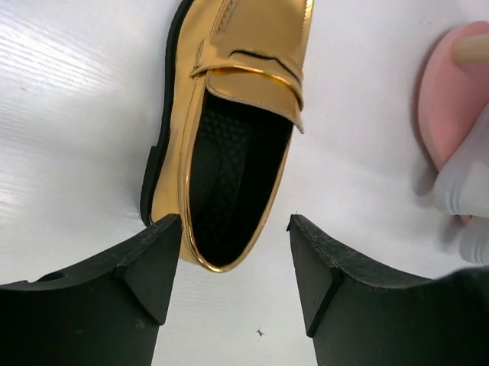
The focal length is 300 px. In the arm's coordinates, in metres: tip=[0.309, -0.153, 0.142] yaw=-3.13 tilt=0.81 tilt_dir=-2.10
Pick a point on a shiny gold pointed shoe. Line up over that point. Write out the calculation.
Shiny gold pointed shoe: pixel (233, 93)
Going straight down, the gripper lands at: (169, 177)
Gap right in the image ≈ 0.025 m
Gap up in the image ≈ 0.066 m
Image right, in the arm's axes = (cos(yaw), sin(yaw)) = (cos(-3.13), sin(-3.13)) = (-1.000, -0.012)
Image up, in the arm's axes = (-sin(yaw), cos(yaw)) = (0.012, -1.000)
Move = gap right * image right + gap up * image up = 0.025 * (-1.000, -0.012) + 0.066 * (0.012, -1.000) = (-0.024, -0.066) m
Goal = tip + move = (0.309, -0.153) + (-0.024, -0.066) = (0.285, -0.219) m
Distance to move = sqrt((-0.024)^2 + (-0.066)^2) = 0.070 m
Lined up before the move (within 0.02 m)? 0.070 >= 0.02, so no
